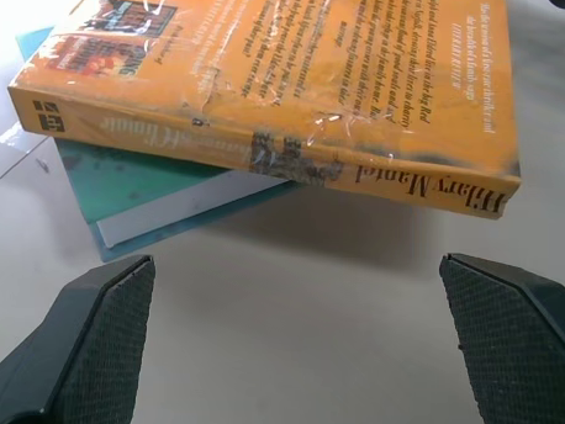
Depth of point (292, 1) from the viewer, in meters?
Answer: 0.255 m, roughly.
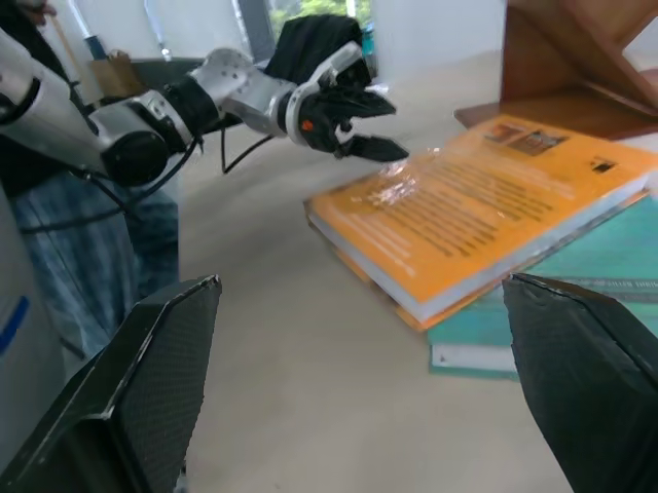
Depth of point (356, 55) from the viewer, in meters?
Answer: 0.402 m, roughly.
